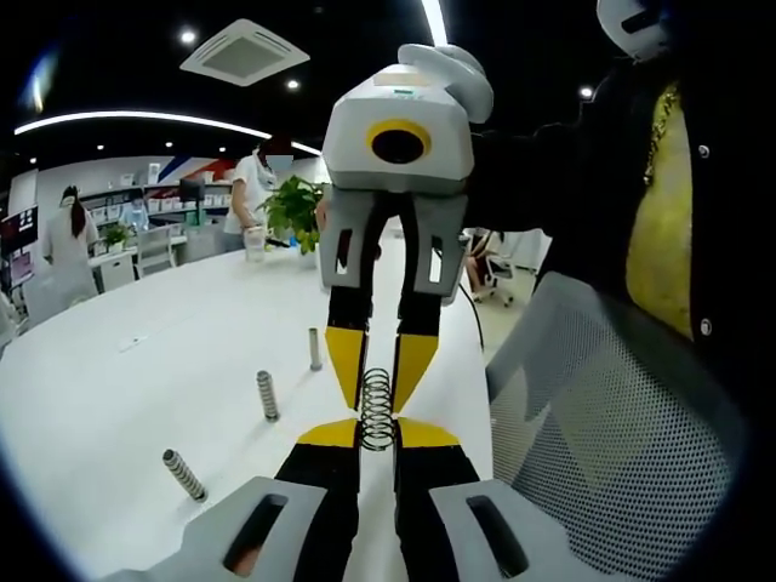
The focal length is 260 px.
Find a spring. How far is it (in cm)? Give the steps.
Pixel: (377, 409)
Endpoints: (360, 409), (391, 409)
Span in pixels = 391 − 360 = 31 px
Actual span ≈ 1.7 cm
Distance = focal length × actual span ÷ span in pixels = 260 × 1.7 ÷ 31 = 14.3 cm
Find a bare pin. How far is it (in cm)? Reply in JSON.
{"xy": [314, 347], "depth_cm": 31.7}
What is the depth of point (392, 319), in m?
0.50
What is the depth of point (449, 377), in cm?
32.1
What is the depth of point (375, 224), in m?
0.14
